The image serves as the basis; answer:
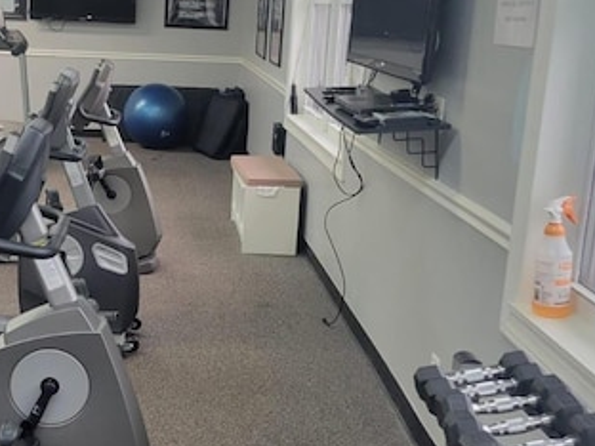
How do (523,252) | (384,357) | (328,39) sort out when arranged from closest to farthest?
(523,252) < (384,357) < (328,39)

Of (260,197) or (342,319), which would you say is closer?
(342,319)

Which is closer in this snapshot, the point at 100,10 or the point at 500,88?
the point at 500,88

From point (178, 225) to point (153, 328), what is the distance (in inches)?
71.4

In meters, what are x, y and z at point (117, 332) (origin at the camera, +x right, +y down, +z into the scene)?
(-0.79, 0.48, 3.55)

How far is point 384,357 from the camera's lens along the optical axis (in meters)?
3.48

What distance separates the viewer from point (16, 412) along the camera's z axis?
2.18m

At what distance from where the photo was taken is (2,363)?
216 centimetres

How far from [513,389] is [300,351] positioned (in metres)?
2.08

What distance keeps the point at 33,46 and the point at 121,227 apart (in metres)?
4.49

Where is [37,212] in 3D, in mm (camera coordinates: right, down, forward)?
(-746, -29, 2278)

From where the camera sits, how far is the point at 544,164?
7.04ft

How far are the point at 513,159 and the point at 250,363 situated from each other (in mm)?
1639

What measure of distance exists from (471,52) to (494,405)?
4.49 feet

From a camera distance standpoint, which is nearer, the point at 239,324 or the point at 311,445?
the point at 311,445

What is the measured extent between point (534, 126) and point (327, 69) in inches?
117

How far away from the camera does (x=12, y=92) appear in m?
8.18

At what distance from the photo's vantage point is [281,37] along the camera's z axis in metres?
5.98

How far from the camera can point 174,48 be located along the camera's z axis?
27.9ft

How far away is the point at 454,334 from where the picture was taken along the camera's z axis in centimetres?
275

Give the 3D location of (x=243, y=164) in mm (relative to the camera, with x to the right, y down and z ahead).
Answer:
(-353, -375, 5262)

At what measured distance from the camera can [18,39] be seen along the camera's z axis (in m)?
6.30

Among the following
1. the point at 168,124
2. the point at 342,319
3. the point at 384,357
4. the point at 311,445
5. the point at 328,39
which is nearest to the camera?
the point at 311,445
